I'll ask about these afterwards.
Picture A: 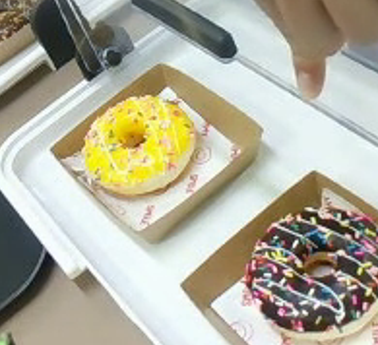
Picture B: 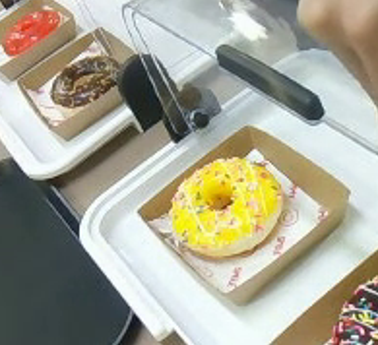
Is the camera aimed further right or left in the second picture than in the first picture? Left.
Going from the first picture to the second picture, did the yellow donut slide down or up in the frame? Down.
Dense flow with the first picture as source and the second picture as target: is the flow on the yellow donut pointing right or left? Right.
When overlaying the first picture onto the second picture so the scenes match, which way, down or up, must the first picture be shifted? Down.
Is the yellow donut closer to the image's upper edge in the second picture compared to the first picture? No.
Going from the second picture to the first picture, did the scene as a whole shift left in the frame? Yes.
